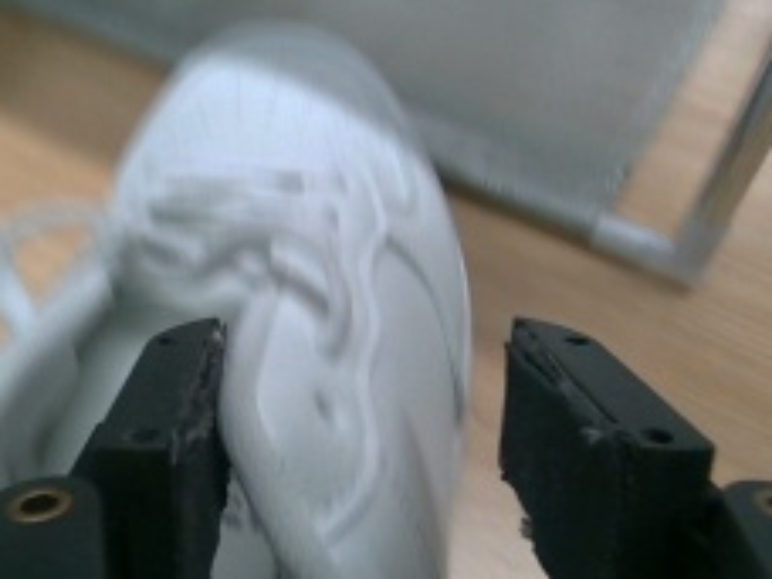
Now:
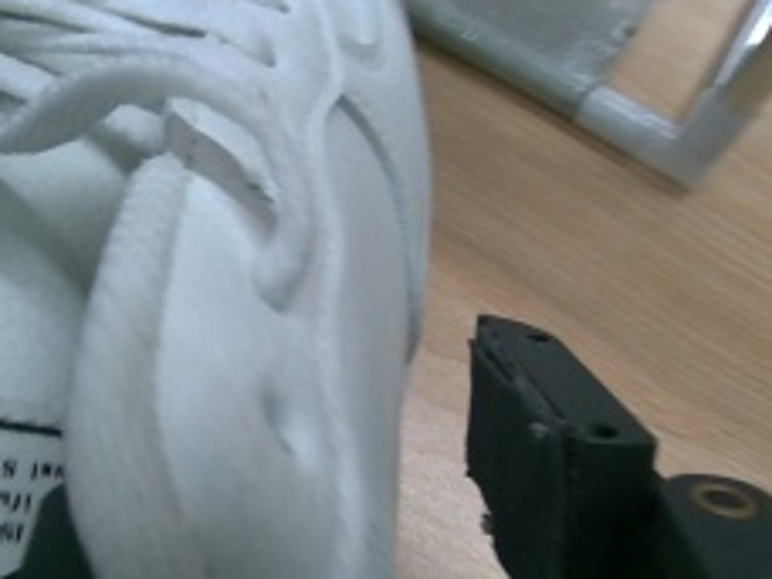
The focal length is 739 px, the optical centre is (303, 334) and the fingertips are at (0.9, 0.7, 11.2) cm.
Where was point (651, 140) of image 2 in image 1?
[653, 252]
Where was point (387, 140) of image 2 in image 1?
[425, 266]
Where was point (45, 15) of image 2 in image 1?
[197, 206]
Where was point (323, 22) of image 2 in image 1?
[372, 191]
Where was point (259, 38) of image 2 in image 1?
[327, 206]
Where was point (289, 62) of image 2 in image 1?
[347, 220]
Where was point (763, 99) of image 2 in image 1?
[732, 210]
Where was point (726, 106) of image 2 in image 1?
[702, 219]
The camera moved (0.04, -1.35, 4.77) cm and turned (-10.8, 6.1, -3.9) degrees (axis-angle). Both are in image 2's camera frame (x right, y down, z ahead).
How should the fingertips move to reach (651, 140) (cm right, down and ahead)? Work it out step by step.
In image 1: (653, 252)
Lens distortion: small
With the camera's turn undone = (653, 252) rotated by (10.8, -6.1, 3.9) degrees = (581, 135)
Parallax in x = 581 - 651 = -70 px
Pixels from centre = 581 - 303 = 278 px
Depth = (focal length × move right - pixels from centre × move ahead) / parallax = (739 × 0.04 - 278 × 4.77) / (-70) = (29.56 - 1326.06) / (-70) = -1296.5 / (-70) = 18.5 cm
Right of the camera = (x - centre x) × depth / focal length = (651 - 303) × 18.5 / 739 = 8.7 cm
Down from the camera = (y - centre y) × depth / focal length = (140 - 334) × 18.5 / 739 = -4.9 cm
Offset = (right, down, depth) - fingertips = (8.7, -4.9, 18.5) - (0.9, 0.7, 11.2) = (7.8, -5.6, 7.3) cm
Between the fingers? no
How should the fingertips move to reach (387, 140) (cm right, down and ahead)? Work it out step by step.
In image 1: (425, 266)
Lens distortion: small, but the shift is too small to rely on once the turn is undone
Depth ≈ 12.6 cm
Right of the camera = (x - centre x) × depth / focal length = (387 - 303) × 12.6 / 739 = 1.4 cm
Down from the camera = (y - centre y) × depth / focal length = (140 - 334) × 12.6 / 739 = -3.3 cm
Offset = (right, down, depth) - fingertips = (1.4, -3.3, 12.6) - (0.9, 0.7, 11.2) = (0.5, -4.0, 1.4) cm
Between the fingers? no
